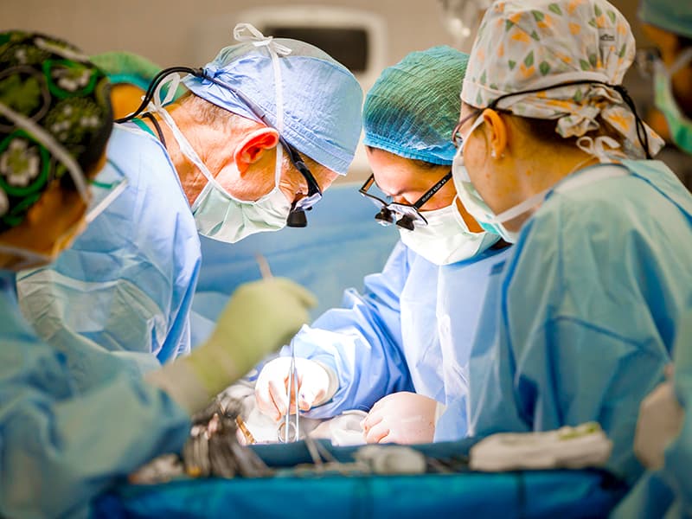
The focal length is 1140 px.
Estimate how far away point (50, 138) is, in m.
1.011
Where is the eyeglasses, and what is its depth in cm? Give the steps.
Position in the image: (262, 117)
Edges: (162, 70), (321, 198)
Apparent span = √((321 − 162)² + (198 − 70)²) = 204 px
Actual span ≈ 26.2 cm
Distance = focal length × actual span / apparent span = 1140 × 26.2 / 204 = 146.4 cm
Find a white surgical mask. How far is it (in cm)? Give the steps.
Position in the image: (216, 197)
Edges: (176, 74), (244, 237)
Apparent span = √((244 − 176)² + (237 − 74)²) = 177 px
Actual span ≈ 22.4 cm
Distance = focal length × actual span / apparent span = 1140 × 22.4 / 177 = 144.3 cm
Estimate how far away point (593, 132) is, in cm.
117.5
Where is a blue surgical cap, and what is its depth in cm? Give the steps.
Position in the image: (303, 97)
Edges: (214, 59), (360, 130)
Apparent span = √((360 − 214)² + (130 − 59)²) = 162 px
Actual span ≈ 20.2 cm
Distance = focal length × actual span / apparent span = 1140 × 20.2 / 162 = 142.1 cm
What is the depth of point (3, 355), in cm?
98.1
